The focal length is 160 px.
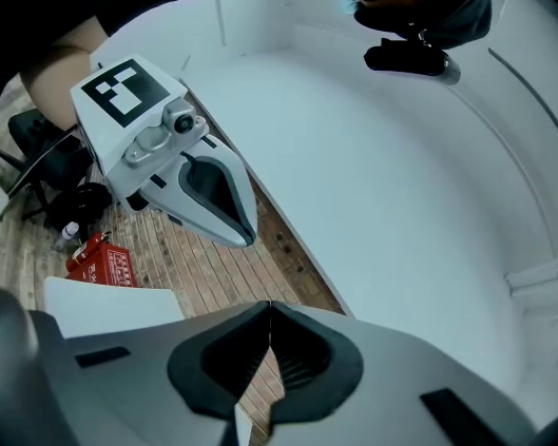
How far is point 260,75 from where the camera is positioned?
51.41 inches

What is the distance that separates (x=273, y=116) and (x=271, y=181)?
0.588 meters

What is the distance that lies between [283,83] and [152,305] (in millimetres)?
1893

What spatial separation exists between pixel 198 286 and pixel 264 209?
537mm

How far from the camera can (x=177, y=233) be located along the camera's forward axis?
2.665ft

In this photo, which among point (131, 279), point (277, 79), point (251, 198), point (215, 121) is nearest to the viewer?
point (251, 198)

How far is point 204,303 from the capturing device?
0.689m

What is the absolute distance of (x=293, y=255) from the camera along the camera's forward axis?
31.31 inches

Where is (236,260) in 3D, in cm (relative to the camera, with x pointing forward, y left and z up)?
(77.5, 21.2, -19.3)

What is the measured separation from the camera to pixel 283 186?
781 mm

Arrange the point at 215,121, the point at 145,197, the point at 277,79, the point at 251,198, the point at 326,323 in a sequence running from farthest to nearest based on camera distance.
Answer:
1. the point at 277,79
2. the point at 215,121
3. the point at 251,198
4. the point at 145,197
5. the point at 326,323

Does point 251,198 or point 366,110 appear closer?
point 251,198

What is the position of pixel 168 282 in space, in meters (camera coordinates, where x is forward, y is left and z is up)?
(0.711, 0.585, -0.318)

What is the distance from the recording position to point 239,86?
119.5 centimetres

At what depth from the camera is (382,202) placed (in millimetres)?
769

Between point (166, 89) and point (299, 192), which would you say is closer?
point (166, 89)

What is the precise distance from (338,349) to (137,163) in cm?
17.1

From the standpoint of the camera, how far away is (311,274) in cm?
76.1

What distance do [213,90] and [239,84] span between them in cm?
25.9

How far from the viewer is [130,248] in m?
0.759

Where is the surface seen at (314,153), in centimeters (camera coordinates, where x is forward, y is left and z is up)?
(87.2, -21.0, 40.3)

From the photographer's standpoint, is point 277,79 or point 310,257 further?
point 277,79

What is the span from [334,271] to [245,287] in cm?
42.0
